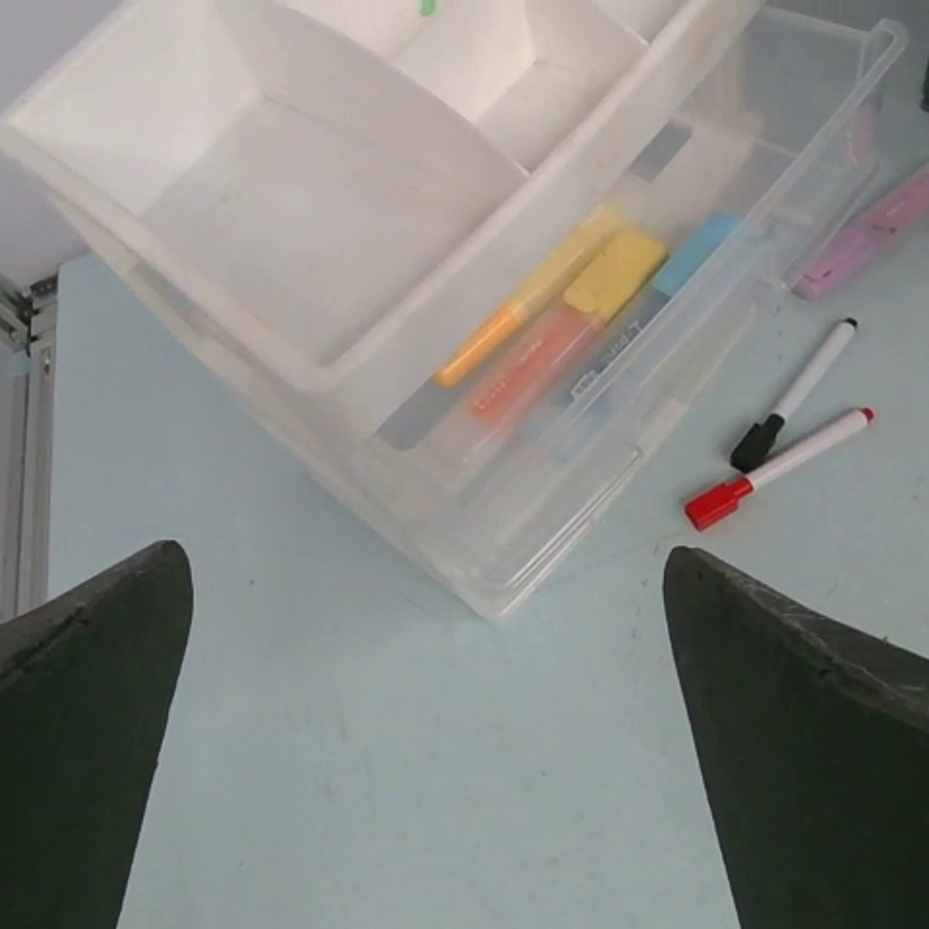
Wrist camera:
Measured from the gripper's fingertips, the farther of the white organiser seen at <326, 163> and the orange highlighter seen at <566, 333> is the white organiser.
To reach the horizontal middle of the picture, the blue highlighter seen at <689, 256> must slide left.
